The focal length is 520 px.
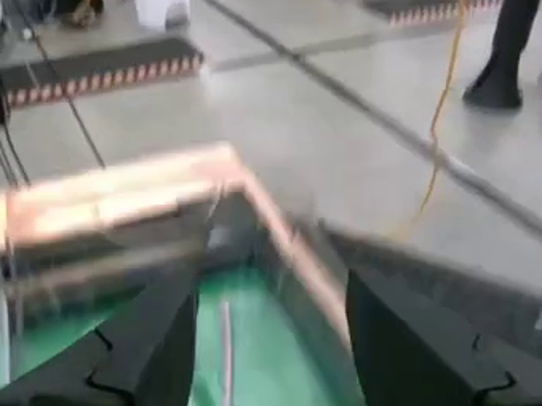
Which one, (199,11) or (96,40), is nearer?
(96,40)

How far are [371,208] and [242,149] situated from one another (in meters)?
0.606

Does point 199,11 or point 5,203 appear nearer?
point 5,203

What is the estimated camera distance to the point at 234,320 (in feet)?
1.163

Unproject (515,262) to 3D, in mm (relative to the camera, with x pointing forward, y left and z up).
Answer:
(1707, -767, -190)

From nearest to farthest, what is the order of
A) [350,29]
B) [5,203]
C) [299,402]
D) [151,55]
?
[299,402]
[5,203]
[151,55]
[350,29]

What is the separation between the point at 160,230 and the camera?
406 mm

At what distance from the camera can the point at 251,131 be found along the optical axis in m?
2.281

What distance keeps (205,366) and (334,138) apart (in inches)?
79.33

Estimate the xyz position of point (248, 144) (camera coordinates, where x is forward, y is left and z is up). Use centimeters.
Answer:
(219.5, 10.1, 24.8)

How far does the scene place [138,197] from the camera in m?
0.451

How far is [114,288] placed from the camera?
0.367 metres

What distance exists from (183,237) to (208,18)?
10.742ft

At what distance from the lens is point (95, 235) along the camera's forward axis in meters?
0.404

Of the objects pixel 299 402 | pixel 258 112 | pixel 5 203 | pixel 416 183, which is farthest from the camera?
pixel 258 112

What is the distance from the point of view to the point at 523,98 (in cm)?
266.8

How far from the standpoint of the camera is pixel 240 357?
0.332 metres

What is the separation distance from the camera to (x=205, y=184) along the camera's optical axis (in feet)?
1.514

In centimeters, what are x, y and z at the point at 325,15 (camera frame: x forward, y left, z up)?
(352.4, -35.7, 126.9)

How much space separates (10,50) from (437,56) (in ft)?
8.104

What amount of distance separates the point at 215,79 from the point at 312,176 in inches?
38.61

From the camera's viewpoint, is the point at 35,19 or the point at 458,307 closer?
the point at 458,307

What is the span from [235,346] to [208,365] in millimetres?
23
